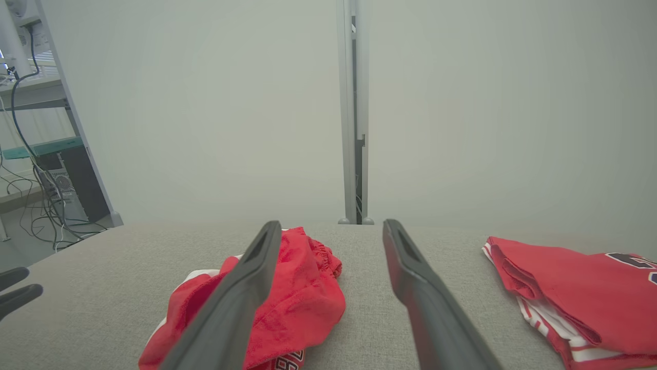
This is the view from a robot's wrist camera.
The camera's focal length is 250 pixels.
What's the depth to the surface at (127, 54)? 75.6 cm
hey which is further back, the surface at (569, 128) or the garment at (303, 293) the surface at (569, 128)
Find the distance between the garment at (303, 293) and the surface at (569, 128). 77.3 cm
